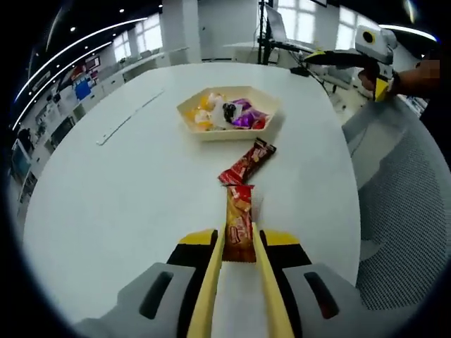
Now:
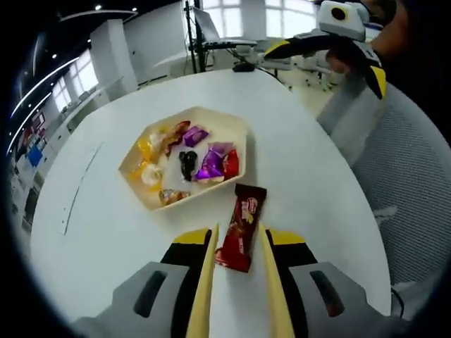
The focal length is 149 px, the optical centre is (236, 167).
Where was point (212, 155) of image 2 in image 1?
[248, 114]
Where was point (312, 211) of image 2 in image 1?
[305, 176]
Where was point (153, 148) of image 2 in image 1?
[208, 102]
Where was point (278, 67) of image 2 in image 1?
[338, 83]
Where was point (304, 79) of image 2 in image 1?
[359, 104]
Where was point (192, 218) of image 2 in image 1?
[218, 149]
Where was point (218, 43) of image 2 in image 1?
[282, 43]
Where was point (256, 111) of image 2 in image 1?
[294, 104]
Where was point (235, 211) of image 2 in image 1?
[248, 152]
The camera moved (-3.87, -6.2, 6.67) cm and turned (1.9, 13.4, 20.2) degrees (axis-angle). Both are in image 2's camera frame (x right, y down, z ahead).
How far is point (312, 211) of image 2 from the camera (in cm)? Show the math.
Match in image 1: (305, 176)
Lens distortion: too large to triangulate
Estimated depth ~ 16.0 cm
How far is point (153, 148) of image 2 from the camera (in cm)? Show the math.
Match in image 1: (208, 102)
Lens distortion: too large to triangulate
Estimated depth ~ 21.8 cm
